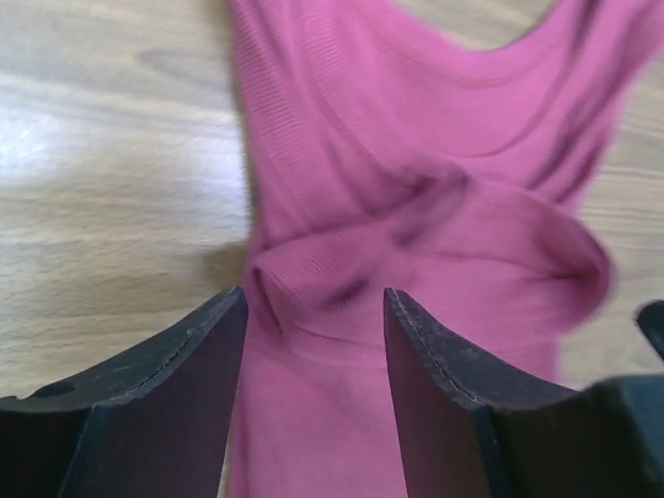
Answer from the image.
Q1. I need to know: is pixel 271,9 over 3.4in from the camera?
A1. yep

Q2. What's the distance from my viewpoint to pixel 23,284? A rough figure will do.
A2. 6in

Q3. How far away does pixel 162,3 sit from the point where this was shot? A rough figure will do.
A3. 7in

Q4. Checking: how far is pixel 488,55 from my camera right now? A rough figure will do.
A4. 10in

